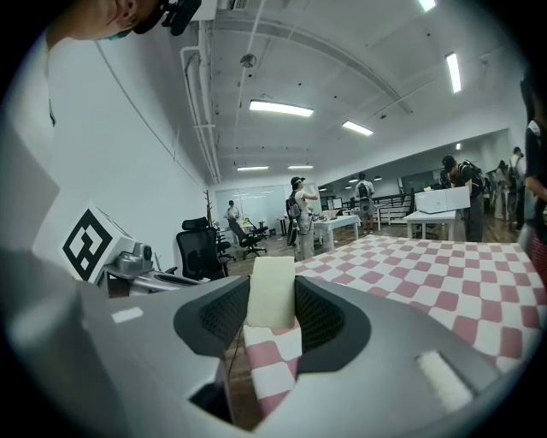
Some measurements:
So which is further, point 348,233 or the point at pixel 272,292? point 348,233
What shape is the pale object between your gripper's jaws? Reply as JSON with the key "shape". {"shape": "rectangular block"}
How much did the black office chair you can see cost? I can't tell its price from the photo.
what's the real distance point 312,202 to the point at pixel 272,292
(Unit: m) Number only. 5.75
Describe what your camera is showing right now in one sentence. My gripper is holding a pale block-shaped object beside a table with a pink-and-white checked cloth, in a large white-walled room where several people are standing and working.
